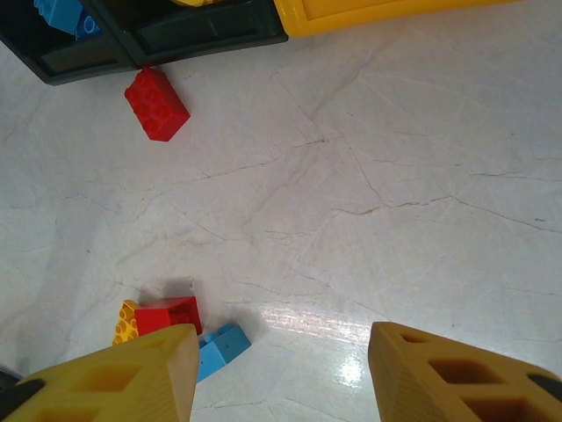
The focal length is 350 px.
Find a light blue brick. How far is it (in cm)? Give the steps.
Location: (221, 347)
Endpoints: (206, 335), (226, 364)
Apparent span = √((226 - 206)² + (364 - 335)²) = 35 px
True span ≈ 2.5 cm
Depth = focal length · true span / apparent span = 350 · 2.5 / 35 = 25.0 cm
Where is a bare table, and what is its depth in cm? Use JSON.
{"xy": [395, 158], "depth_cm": 20.3}
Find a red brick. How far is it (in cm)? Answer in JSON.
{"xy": [169, 315], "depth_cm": 25.9}
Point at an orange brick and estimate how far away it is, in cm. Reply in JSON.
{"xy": [126, 323], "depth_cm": 30.2}
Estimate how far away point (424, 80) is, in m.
0.192
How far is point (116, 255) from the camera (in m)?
0.329
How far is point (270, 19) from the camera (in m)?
0.189
